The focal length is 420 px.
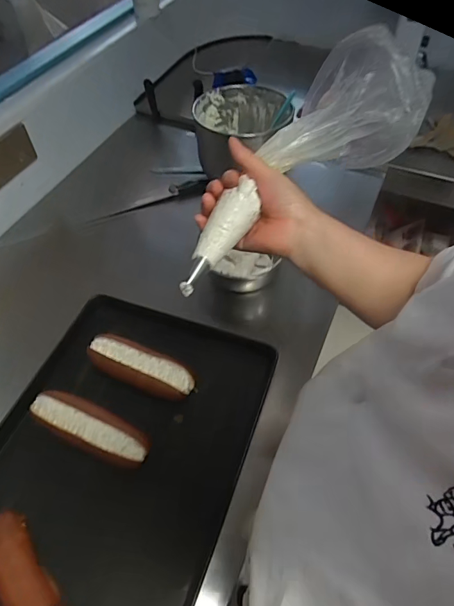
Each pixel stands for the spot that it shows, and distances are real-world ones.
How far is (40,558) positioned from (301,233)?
1.880ft

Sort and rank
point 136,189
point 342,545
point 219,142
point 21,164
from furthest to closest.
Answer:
point 136,189, point 21,164, point 219,142, point 342,545

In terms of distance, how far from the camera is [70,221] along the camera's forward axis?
1114 mm

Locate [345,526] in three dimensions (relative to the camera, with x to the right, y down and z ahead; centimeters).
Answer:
(7.0, 13.1, 24.4)

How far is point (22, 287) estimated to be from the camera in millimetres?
1123

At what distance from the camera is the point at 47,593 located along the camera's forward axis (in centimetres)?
55.1

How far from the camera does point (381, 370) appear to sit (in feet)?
0.957

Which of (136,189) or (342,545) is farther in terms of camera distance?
(136,189)

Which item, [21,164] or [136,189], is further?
[136,189]

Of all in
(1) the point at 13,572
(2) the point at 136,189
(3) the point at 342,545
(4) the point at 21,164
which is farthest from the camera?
(2) the point at 136,189

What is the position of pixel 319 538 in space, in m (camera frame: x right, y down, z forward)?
(0.056, 0.143, 0.253)

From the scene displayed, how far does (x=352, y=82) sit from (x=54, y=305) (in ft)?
3.329

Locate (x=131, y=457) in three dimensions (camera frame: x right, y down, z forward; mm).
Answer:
(-147, 237, 639)

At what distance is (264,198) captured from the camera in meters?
0.426

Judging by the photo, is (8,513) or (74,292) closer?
(8,513)

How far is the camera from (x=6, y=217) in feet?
3.836

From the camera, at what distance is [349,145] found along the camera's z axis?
46.7cm

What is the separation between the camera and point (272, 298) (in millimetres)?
857

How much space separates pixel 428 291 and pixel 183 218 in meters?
0.930

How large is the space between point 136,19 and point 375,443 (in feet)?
5.512

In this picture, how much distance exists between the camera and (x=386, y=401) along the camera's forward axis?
10.66 inches

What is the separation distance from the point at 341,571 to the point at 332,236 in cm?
28.9

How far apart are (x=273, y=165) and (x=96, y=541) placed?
1.853 feet
